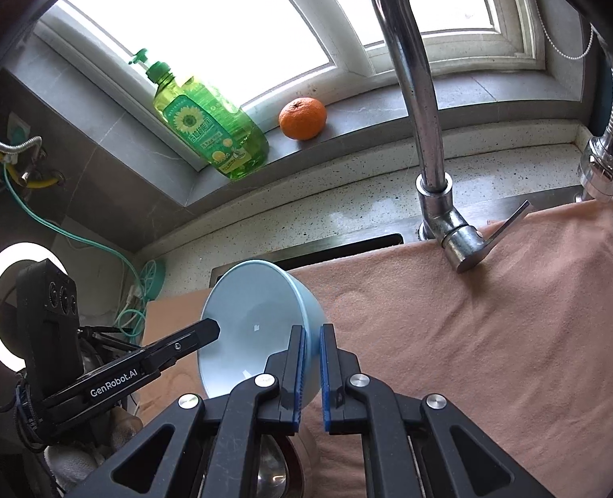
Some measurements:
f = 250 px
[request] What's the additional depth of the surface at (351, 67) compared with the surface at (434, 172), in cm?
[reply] 14.6 cm.
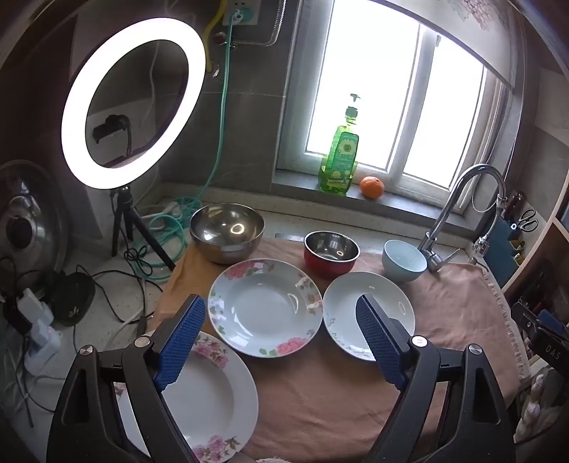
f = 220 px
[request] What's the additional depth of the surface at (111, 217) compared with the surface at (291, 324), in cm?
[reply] 8.1 cm.
